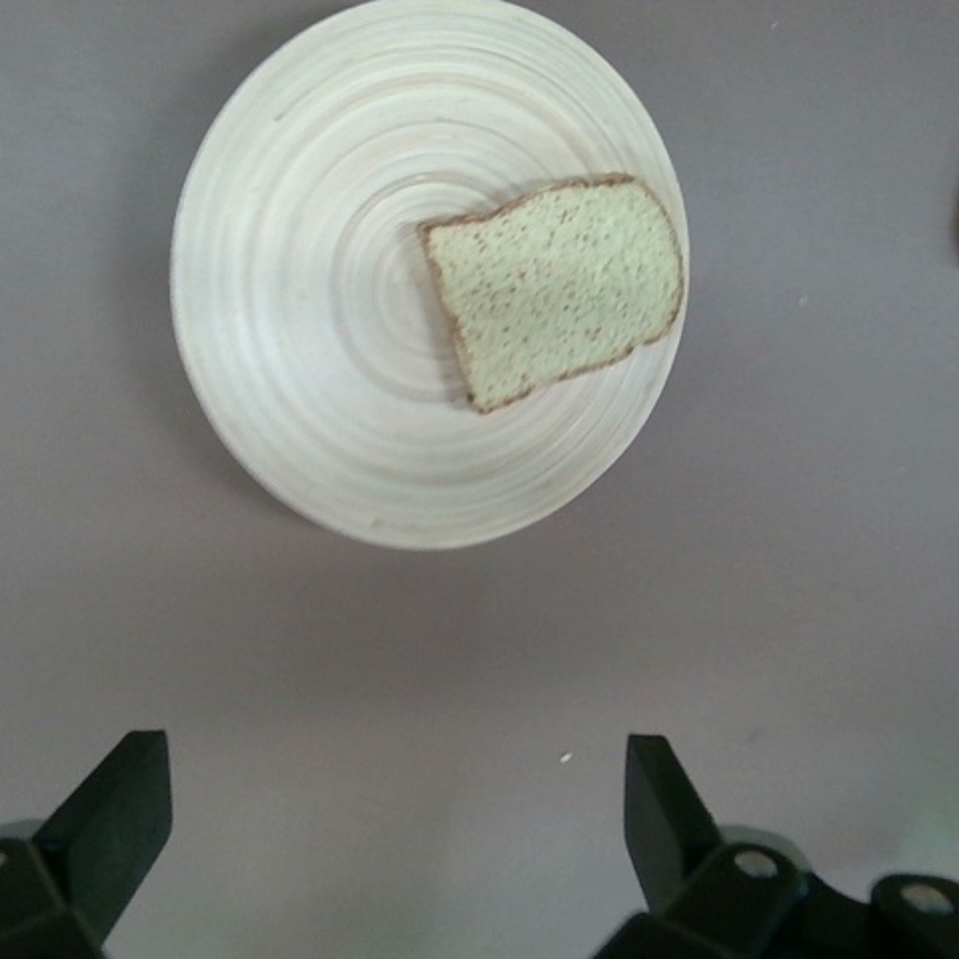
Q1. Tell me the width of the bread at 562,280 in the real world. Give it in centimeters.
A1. 14.3 cm

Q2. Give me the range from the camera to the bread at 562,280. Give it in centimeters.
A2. 45.8 cm

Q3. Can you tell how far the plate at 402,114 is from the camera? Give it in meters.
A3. 0.423 m

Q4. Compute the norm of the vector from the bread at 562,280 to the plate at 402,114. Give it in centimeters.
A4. 12.9 cm

